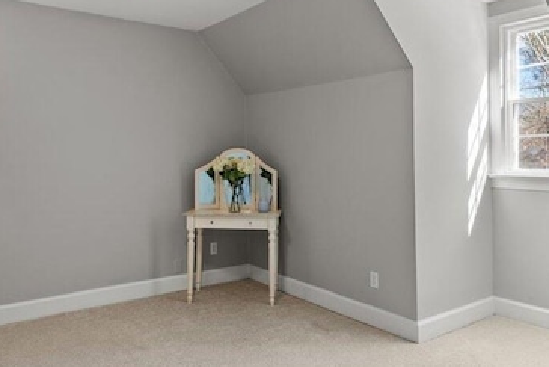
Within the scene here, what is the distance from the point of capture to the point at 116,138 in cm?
416

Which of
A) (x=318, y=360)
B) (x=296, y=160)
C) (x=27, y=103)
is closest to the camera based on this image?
(x=318, y=360)

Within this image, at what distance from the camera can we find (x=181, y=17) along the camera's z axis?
4.06 m

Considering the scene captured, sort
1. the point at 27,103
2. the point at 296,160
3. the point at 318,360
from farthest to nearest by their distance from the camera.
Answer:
the point at 296,160 > the point at 27,103 > the point at 318,360

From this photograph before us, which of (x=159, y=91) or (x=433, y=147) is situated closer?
(x=433, y=147)

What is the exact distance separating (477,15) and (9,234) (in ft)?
12.7

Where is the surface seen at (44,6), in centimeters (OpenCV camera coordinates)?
(-179, -137, 371)

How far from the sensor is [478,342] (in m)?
3.47

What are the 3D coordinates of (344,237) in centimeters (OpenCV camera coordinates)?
(53, 40, 393)

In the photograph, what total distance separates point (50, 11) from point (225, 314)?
2.71m

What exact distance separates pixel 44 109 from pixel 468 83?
127 inches

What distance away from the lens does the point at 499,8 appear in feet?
12.3

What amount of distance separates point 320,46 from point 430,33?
789 mm

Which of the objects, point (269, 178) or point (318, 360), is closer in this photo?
point (318, 360)

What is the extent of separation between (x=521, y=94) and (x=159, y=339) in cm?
315

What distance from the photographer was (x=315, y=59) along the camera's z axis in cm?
389

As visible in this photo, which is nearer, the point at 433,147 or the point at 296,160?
the point at 433,147

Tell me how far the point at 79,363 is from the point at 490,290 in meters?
2.98

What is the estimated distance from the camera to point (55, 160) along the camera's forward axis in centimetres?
387

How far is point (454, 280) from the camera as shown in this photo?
3.70m

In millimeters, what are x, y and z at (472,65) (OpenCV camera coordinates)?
(1494, -894, 3768)

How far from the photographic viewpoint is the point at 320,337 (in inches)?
137

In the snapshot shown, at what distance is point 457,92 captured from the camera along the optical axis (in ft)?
12.0
